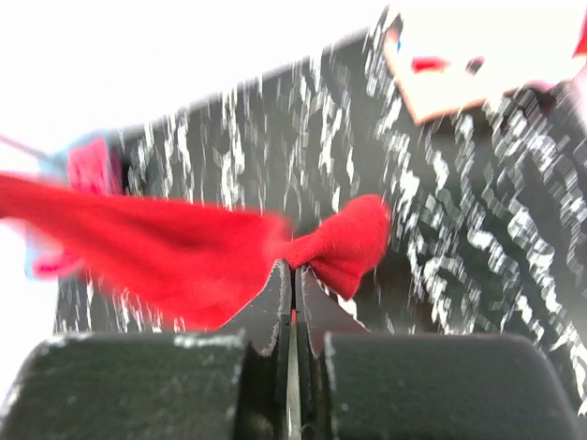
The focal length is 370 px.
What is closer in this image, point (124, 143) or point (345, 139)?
point (345, 139)

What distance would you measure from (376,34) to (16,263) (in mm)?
944

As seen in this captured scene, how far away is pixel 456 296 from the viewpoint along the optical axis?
0.52 m

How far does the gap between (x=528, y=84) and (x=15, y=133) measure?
1.10 metres

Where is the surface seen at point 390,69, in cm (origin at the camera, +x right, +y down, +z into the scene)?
(18.4, -28.3, 68.8)

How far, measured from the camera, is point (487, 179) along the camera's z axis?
1.823ft

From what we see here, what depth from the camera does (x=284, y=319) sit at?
3.46 inches

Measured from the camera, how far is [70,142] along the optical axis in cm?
95.2

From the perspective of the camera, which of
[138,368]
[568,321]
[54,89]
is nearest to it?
[138,368]

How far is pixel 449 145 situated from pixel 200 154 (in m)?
0.52

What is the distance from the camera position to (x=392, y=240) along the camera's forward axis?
23.15 inches

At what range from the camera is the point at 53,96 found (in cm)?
79.8

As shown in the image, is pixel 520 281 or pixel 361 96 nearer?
pixel 520 281

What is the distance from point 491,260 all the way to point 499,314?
0.07 m

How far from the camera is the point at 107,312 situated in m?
0.80

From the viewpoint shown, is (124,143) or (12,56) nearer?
(12,56)

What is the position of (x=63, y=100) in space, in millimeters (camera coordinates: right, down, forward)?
(-509, -264, 810)

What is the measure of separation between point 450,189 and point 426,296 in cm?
17.2

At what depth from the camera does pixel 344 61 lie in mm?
741

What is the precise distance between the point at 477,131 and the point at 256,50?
45.6 centimetres

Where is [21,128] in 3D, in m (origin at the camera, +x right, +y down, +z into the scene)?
(-0.653, -0.219, 0.878)

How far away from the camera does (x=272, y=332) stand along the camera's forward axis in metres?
0.08

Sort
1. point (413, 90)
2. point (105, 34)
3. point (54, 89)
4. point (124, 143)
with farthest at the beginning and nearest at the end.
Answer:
point (124, 143)
point (54, 89)
point (105, 34)
point (413, 90)
